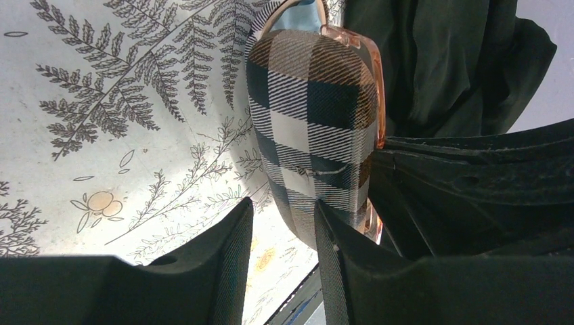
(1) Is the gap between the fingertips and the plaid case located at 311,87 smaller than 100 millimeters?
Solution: Yes
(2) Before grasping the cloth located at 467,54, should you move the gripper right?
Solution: Yes
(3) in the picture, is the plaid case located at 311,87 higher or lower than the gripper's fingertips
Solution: Higher.
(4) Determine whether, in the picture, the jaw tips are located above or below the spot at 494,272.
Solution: Above.
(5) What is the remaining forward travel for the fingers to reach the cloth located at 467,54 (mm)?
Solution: Roughly 210 millimeters.
